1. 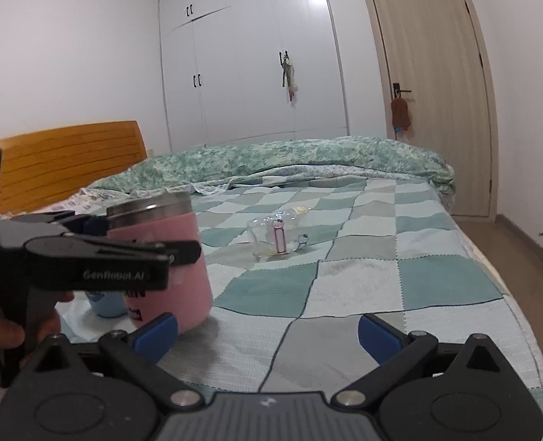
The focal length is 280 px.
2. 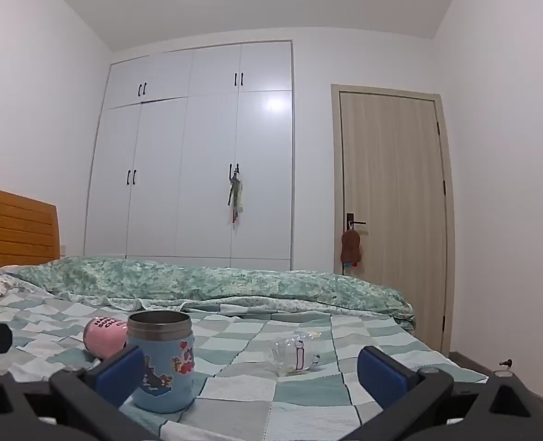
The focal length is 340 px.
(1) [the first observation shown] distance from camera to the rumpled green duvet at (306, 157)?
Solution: 102.3 centimeters
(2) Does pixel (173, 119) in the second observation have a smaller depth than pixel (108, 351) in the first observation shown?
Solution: no
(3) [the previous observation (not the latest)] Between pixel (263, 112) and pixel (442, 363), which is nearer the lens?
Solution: pixel (442, 363)
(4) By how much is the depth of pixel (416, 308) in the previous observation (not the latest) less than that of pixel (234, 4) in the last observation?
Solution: 221.9 centimeters
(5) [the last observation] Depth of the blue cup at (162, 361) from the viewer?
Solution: 33.8 centimeters
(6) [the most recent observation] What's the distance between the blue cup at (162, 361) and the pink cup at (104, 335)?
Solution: 22.1 centimeters
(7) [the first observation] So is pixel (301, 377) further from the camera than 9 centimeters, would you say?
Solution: yes
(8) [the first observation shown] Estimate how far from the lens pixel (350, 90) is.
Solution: 192.6 centimeters
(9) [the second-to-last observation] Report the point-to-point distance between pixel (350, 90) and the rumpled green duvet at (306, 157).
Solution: 127.2 centimeters
